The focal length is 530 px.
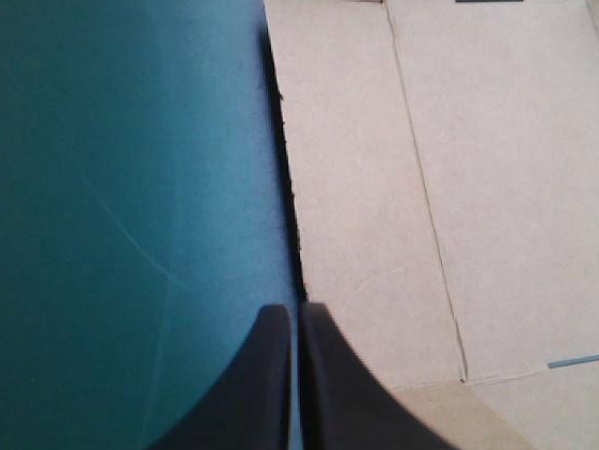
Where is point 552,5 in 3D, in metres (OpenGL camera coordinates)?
(0.190, 0.165, -0.398)

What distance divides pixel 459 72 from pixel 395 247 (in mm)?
137

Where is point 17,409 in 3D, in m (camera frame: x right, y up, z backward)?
(-0.151, -0.099, -0.289)

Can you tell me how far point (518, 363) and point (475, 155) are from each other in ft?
0.454

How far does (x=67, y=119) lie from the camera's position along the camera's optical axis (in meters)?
0.321

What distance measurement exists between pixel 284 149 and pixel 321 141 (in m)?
0.025

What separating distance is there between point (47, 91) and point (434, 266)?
0.872 feet

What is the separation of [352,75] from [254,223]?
0.124 metres

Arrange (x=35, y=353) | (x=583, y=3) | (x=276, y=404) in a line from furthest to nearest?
1. (x=583, y=3)
2. (x=35, y=353)
3. (x=276, y=404)

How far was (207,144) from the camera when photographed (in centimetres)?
33.2

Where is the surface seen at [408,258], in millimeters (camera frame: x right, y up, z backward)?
(70, -21, -342)

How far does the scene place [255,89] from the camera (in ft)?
1.132

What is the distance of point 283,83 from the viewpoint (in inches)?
13.68

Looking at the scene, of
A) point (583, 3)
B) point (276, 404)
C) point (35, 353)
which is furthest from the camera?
point (583, 3)

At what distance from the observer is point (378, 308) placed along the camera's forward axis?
1.088 ft

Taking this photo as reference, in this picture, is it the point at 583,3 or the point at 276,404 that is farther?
the point at 583,3

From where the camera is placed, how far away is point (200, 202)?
1.066 feet

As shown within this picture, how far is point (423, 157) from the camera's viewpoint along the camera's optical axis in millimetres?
356

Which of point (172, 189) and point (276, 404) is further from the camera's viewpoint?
point (172, 189)

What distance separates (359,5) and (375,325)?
22.0 cm

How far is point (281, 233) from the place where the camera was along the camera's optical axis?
0.331 meters

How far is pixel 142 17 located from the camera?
340 mm
